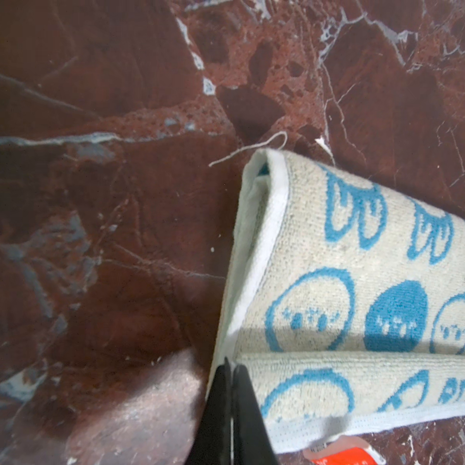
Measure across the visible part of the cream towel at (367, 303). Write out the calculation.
Actual span ≈ 11.9 cm
Endpoints: (315, 440), (409, 197)
Span in the image = √((409 - 315)² + (440 - 197)²) = 261 px
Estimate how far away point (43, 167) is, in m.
0.086
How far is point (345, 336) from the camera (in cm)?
13.0
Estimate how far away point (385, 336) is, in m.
0.142
